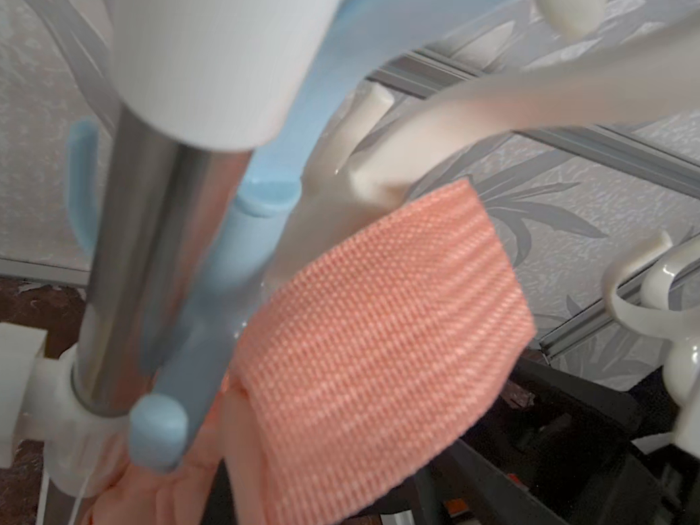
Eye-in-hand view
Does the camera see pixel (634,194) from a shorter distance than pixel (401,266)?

No

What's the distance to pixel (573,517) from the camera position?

About 19.4 cm

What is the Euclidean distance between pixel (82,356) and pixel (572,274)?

About 87.9 cm

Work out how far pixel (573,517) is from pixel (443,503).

About 4.6 cm

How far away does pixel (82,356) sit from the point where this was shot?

About 8.8 cm

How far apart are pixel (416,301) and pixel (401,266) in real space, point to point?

About 0.6 cm

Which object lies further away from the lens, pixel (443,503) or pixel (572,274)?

Pixel (572,274)

